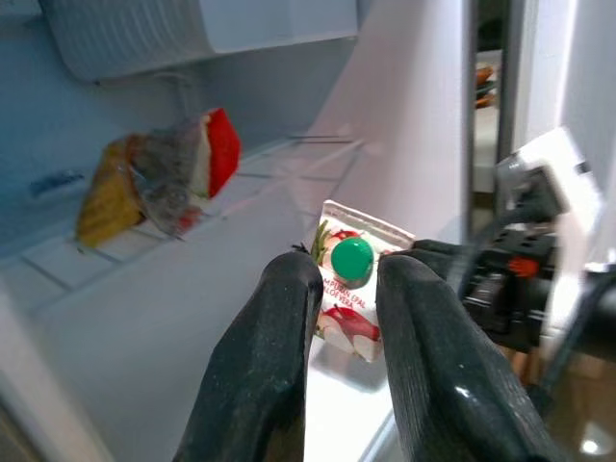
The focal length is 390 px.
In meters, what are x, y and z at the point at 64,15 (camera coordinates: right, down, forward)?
(-0.237, -0.208, 0.377)

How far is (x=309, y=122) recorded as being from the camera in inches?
19.16

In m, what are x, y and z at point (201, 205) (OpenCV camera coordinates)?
(-0.076, -0.018, 0.276)

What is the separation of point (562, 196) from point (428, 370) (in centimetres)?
16.3

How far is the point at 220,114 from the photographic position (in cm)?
29.6

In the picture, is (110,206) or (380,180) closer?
(110,206)

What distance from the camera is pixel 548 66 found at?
0.315 m

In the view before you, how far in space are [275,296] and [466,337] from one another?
0.034 metres

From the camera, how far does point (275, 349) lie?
0.206 ft

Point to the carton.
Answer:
(347,288)

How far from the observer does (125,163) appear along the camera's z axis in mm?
306

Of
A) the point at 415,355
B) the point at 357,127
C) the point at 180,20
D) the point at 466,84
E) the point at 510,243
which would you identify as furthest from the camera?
the point at 357,127

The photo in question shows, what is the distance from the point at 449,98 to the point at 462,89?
15mm

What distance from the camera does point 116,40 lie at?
34.2cm

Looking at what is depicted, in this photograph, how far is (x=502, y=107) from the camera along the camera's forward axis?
1.165 ft

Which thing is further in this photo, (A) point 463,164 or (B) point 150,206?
(A) point 463,164

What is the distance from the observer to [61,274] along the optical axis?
0.250 m

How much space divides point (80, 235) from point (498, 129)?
1.215 feet
